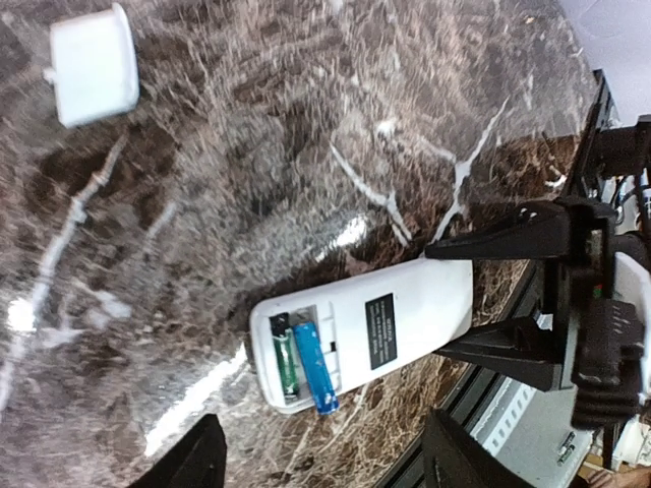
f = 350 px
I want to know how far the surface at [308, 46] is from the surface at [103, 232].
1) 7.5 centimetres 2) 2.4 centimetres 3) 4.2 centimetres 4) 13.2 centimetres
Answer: 4
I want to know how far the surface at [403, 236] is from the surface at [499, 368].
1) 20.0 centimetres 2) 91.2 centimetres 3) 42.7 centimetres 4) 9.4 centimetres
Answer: 4
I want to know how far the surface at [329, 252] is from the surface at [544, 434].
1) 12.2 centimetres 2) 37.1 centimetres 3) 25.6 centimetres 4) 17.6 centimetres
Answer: 2
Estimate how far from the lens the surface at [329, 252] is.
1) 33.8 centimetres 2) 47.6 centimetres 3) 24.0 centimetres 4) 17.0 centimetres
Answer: 4
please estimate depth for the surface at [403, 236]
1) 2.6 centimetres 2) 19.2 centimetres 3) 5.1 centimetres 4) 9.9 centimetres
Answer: 2
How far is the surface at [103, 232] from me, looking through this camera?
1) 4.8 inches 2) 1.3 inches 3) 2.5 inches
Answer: 1
